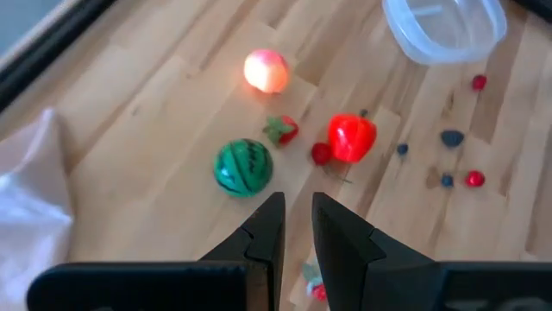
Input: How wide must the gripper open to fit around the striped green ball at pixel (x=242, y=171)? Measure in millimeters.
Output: 58 mm.
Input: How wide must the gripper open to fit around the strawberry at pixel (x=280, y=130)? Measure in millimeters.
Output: 36 mm.
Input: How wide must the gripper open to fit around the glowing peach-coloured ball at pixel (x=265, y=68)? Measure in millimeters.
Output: 52 mm.
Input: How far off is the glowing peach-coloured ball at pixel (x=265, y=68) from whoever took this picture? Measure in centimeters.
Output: 31.9 cm.
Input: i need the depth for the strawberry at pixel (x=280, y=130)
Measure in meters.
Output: 0.320 m.
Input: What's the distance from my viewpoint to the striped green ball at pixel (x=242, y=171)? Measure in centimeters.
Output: 26.8 cm.
